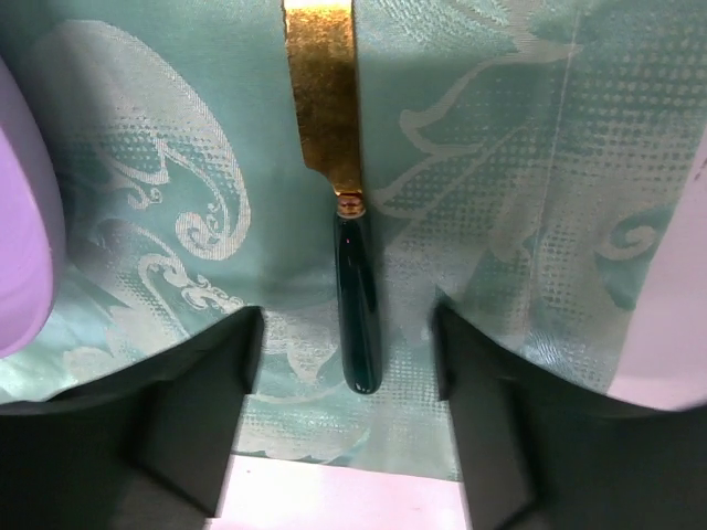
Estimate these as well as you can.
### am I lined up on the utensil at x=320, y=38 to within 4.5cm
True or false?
false

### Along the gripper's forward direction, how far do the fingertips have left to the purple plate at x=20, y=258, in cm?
Roughly 1.8cm.

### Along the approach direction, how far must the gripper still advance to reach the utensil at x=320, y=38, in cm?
Close to 1.9cm.

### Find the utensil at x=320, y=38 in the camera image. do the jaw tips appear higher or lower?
In the camera image, the jaw tips appear lower than the utensil at x=320, y=38.

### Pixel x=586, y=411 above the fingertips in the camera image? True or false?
False.

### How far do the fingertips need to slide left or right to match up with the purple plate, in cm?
Should be 11.8cm to the left.

